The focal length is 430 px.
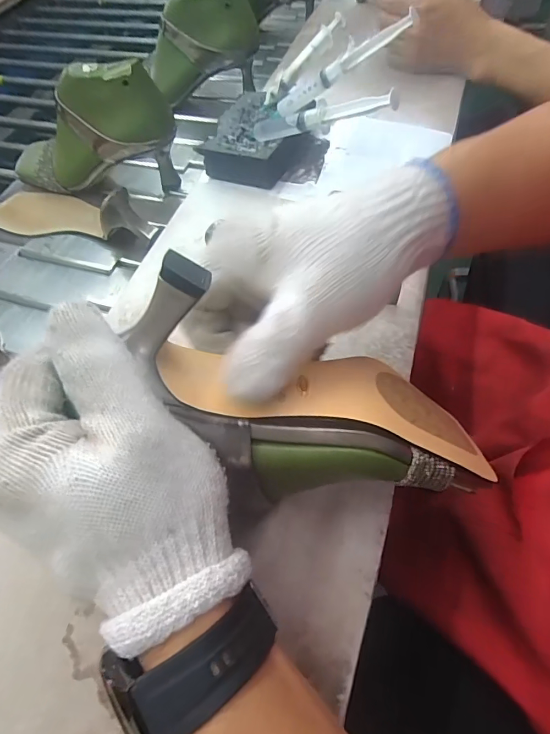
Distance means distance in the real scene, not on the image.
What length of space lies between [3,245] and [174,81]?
34.9 centimetres

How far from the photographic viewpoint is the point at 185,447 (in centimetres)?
17.4

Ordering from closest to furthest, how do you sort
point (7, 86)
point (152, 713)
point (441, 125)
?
point (152, 713) → point (441, 125) → point (7, 86)

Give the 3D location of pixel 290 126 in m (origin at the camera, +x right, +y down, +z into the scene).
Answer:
(0.014, -0.227, 0.407)

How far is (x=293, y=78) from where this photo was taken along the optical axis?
1.535 ft

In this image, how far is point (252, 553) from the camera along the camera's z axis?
25.9 centimetres

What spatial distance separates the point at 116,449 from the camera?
0.158 meters

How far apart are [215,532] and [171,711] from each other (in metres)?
0.059

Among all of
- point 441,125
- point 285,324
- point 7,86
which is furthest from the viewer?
point 7,86

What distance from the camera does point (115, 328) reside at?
1.177ft

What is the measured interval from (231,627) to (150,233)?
0.407 meters

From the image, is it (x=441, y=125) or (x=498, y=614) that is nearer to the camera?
(x=498, y=614)

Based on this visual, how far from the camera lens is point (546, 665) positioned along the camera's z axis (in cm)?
30.2

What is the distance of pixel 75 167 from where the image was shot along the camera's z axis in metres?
0.523

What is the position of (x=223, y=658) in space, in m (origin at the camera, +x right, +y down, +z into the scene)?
(-0.019, 0.105, 0.156)

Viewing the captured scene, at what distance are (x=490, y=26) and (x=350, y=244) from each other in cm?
50.3

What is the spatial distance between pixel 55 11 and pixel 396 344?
1209 millimetres

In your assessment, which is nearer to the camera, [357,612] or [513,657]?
[357,612]

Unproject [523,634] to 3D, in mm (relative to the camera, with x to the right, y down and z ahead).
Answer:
(183, 197, 318)

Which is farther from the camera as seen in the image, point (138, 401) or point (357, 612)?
point (357, 612)

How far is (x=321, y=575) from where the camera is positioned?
24.6 centimetres

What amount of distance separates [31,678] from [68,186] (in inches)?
20.34

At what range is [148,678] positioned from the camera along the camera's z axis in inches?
5.95
